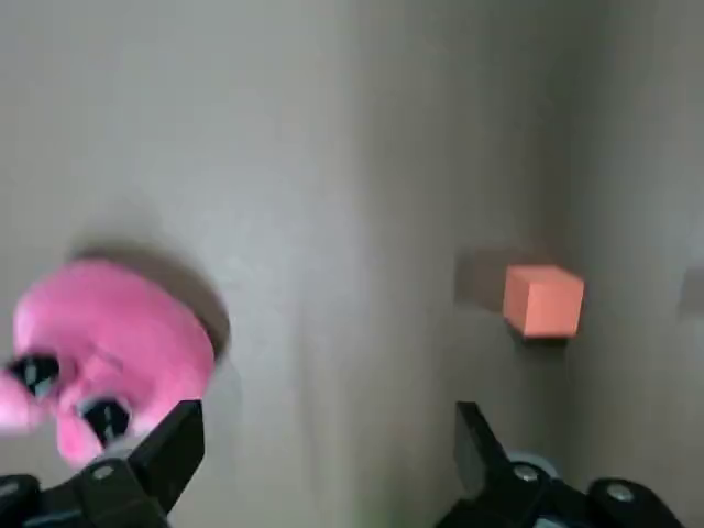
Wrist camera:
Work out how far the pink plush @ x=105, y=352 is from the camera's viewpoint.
14.8 in

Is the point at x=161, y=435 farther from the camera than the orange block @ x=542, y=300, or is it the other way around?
The orange block @ x=542, y=300

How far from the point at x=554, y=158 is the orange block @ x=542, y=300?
6.4 in

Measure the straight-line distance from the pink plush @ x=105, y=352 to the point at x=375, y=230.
11.7 in

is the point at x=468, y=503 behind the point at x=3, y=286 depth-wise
No

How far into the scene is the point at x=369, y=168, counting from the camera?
18.6 in

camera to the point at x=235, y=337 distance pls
20.5 in

